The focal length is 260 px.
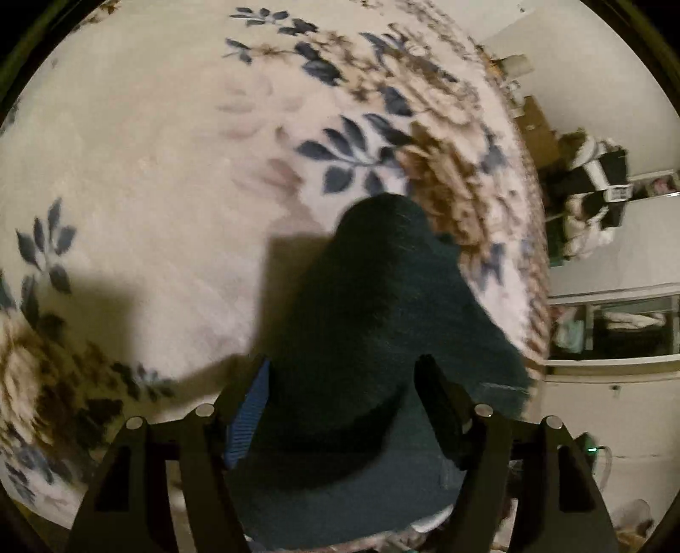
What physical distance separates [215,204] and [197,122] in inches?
2.03

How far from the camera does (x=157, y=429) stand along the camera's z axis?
0.061 metres

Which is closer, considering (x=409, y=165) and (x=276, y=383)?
(x=276, y=383)

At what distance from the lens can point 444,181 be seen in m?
0.214

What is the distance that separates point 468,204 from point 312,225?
18.2 centimetres

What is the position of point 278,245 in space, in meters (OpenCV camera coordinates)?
(-0.033, -0.022, 0.130)

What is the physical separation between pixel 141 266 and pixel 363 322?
10.7 cm

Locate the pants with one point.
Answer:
(374, 340)

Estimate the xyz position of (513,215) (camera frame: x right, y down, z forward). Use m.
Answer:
(0.251, -0.108, 0.312)

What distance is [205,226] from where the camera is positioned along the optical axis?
11.0 cm

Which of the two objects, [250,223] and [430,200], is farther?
[430,200]

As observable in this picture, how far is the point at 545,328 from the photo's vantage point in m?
0.394

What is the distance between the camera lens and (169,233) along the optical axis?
3.96 inches

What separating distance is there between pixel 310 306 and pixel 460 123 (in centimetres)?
31.3

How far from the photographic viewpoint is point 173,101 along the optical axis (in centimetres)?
9.2

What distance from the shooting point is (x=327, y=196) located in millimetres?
146

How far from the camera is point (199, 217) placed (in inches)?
4.24

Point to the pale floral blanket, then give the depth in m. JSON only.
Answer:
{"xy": [170, 170], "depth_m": 0.097}
